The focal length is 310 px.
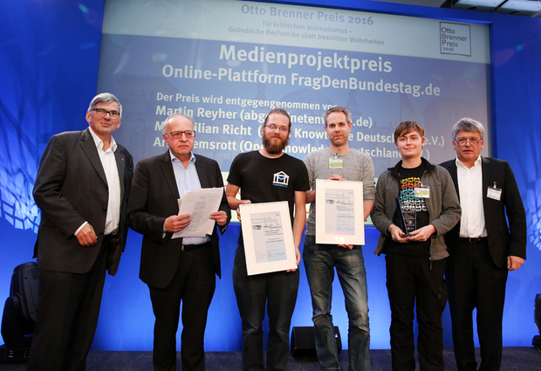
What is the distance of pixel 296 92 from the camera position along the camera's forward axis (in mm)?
3457

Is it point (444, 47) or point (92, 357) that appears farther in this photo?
point (444, 47)

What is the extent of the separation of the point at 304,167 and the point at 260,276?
0.83 meters

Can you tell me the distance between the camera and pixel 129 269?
312 cm

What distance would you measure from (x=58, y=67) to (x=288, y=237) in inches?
116

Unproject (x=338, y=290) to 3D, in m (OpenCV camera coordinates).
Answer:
(0.73, 1.13, 3.29)

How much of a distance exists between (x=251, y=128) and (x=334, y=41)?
143cm

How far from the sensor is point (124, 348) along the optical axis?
9.92 feet

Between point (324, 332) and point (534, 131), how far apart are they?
11.5 ft

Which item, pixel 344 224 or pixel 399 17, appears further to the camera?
pixel 399 17

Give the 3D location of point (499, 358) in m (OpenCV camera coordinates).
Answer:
(1.76, 1.33, 2.34)

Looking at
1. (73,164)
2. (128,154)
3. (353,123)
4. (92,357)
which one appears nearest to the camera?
(73,164)

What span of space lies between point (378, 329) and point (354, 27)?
343 cm

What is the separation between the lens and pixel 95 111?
207 centimetres

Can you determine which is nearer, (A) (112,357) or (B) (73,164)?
(B) (73,164)

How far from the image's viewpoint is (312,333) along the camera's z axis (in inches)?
117

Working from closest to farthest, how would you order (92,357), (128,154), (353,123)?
(128,154), (92,357), (353,123)

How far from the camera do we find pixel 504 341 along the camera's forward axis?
336 centimetres

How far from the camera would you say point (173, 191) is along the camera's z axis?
2084 millimetres

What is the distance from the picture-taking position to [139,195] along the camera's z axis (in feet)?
6.72

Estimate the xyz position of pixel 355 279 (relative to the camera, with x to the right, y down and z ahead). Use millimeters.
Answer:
(621, 688, 2229)

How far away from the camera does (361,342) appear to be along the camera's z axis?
2.17m

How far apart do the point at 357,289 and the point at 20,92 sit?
11.7 ft
